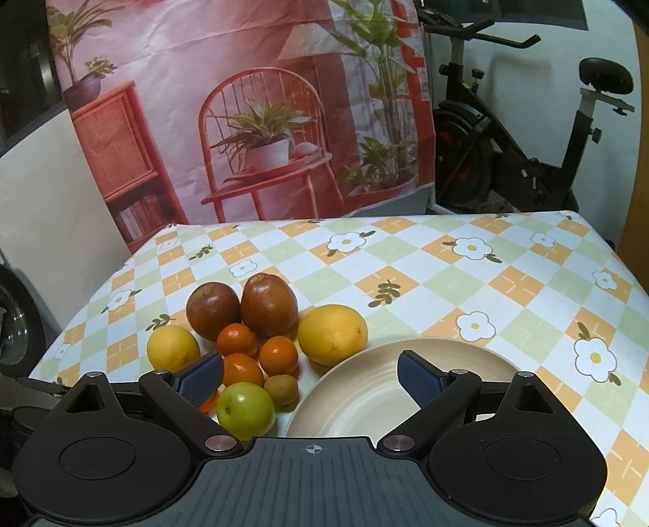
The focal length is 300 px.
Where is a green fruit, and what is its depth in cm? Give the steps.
Location: (280, 386)
Endpoints: (273, 376), (293, 401)
Size in the image = sqrt((293 - 273)**2 + (401 - 376)**2) = 32 px
Real size ~ 2.7 cm
Depth = focal length * real size / size in the image = 300 * 2.7 / 32 = 25.3 cm
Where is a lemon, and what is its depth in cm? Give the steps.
Location: (332, 332)
Endpoints: (302, 350), (361, 315)
Size in the image = sqrt((361 - 302)**2 + (350 - 315)**2) = 69 px
Real size ~ 5.9 cm
Depth = focal length * real size / size in the image = 300 * 5.9 / 69 = 25.7 cm
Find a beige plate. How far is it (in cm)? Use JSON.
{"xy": [359, 397], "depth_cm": 23.2}
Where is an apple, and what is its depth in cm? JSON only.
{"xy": [244, 407], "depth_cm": 21.1}
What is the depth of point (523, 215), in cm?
40.9
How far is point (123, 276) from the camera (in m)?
0.521
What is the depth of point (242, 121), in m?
0.802
